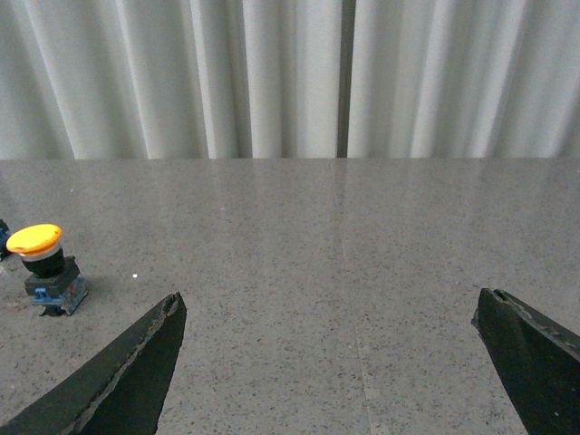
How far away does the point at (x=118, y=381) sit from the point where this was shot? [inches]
2.7 in
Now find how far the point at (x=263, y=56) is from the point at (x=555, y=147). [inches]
22.1 in
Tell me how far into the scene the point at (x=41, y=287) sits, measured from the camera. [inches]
12.1 in
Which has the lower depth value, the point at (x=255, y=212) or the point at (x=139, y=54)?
the point at (x=255, y=212)
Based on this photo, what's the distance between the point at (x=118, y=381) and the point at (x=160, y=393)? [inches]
0.8 in
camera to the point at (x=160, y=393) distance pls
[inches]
3.4 in
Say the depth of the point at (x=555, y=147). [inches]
26.3 in
